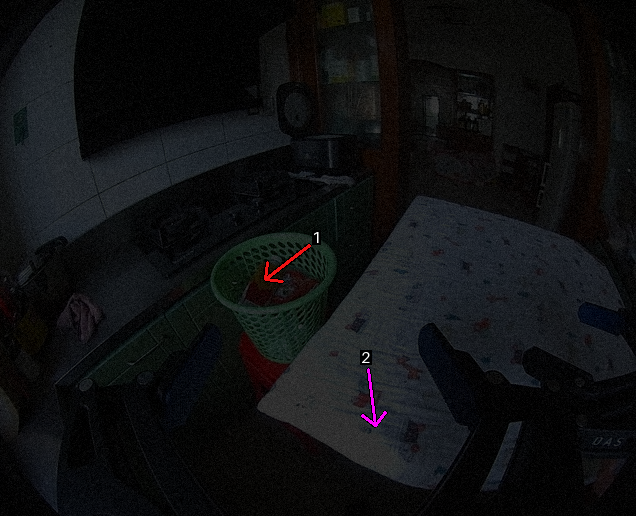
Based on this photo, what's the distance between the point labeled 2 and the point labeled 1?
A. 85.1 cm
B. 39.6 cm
B
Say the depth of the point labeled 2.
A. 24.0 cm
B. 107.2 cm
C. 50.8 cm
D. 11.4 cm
A
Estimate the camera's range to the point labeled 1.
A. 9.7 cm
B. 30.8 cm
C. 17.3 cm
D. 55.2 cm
D
